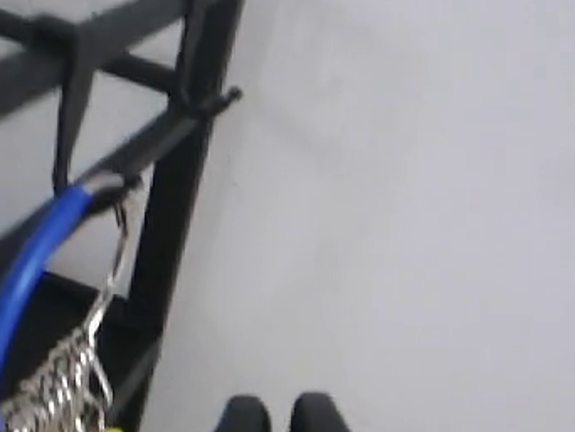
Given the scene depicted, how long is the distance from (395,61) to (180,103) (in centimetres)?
9.8

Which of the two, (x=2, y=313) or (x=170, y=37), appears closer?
(x=2, y=313)

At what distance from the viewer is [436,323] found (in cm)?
41.9

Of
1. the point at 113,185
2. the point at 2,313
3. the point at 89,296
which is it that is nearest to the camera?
the point at 2,313

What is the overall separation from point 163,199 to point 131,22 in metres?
0.163

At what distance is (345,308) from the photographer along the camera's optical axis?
432 millimetres

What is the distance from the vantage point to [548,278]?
1.278 ft

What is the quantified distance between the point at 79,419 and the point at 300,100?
179 millimetres

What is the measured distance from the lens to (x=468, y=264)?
1.310ft

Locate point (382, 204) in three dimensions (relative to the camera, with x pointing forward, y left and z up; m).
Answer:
(0.399, -0.046, 0.006)

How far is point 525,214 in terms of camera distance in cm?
38.0

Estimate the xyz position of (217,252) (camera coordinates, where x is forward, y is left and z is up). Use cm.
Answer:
(44.1, 3.7, -2.0)

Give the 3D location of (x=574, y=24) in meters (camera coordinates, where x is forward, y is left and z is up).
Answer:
(0.340, -0.116, 0.078)

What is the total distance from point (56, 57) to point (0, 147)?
0.264 meters

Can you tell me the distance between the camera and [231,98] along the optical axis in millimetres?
378

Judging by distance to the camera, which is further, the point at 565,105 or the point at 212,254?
the point at 212,254

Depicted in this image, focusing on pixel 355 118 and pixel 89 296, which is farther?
pixel 89 296

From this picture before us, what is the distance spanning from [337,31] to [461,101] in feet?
0.208

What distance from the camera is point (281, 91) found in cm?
39.1

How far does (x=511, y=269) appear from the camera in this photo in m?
0.393

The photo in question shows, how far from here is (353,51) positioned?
1.221ft

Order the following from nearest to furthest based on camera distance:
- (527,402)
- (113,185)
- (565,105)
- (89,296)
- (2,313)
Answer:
1. (2,313)
2. (113,185)
3. (565,105)
4. (527,402)
5. (89,296)

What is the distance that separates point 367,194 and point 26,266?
0.218 meters
